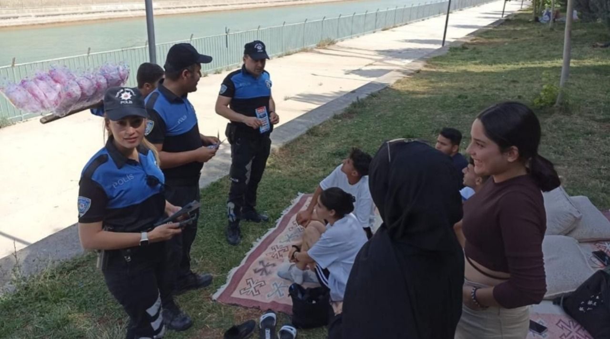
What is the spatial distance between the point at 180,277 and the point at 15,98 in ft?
5.79

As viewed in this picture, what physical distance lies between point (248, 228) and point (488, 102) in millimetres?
6635

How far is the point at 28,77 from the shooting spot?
2.85m

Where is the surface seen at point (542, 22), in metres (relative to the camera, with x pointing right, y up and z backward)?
(13.16, 8.16, -28.09)

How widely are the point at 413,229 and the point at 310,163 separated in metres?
5.23

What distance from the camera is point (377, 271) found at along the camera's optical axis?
5.27 feet

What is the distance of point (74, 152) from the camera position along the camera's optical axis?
7.70m

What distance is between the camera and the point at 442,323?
5.59ft

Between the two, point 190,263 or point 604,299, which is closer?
point 604,299

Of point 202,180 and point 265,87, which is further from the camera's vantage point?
point 202,180

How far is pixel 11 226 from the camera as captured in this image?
17.1ft

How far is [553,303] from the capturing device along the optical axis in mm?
3527

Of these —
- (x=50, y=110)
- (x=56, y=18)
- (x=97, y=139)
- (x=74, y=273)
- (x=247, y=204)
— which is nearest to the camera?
(x=50, y=110)

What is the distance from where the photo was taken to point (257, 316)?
3629mm

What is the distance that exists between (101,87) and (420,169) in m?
2.24

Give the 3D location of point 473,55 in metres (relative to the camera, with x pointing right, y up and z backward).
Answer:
(5.88, 3.99, -17.70)

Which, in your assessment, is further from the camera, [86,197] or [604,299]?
[604,299]

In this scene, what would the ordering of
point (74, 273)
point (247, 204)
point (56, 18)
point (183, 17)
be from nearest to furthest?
point (74, 273)
point (247, 204)
point (56, 18)
point (183, 17)

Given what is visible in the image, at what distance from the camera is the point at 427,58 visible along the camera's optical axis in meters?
17.2

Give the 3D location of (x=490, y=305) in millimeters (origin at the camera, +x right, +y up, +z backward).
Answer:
(746, -546, -2039)

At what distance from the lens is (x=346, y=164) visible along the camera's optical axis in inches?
170

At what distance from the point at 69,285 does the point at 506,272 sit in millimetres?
3232

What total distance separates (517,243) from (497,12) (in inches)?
1916
